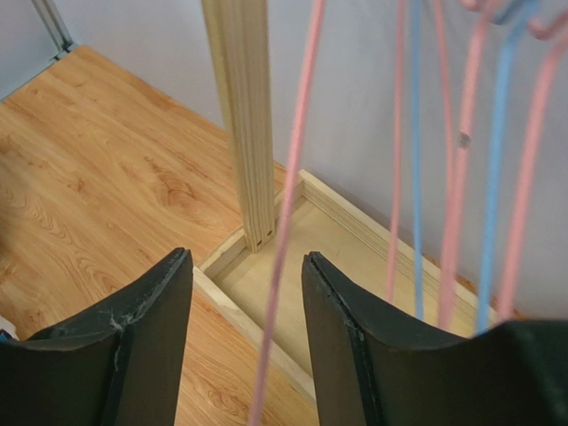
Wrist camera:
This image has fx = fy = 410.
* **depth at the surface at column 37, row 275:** 59.1 cm
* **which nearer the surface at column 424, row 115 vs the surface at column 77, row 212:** The surface at column 424, row 115
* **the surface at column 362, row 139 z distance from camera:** 53.4 cm
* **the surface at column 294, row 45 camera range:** 48.6 cm
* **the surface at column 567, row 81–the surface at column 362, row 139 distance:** 22.8 cm
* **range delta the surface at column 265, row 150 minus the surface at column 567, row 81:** 7.7 cm
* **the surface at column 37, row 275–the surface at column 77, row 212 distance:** 11.7 cm
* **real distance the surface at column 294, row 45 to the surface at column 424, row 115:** 17.3 cm
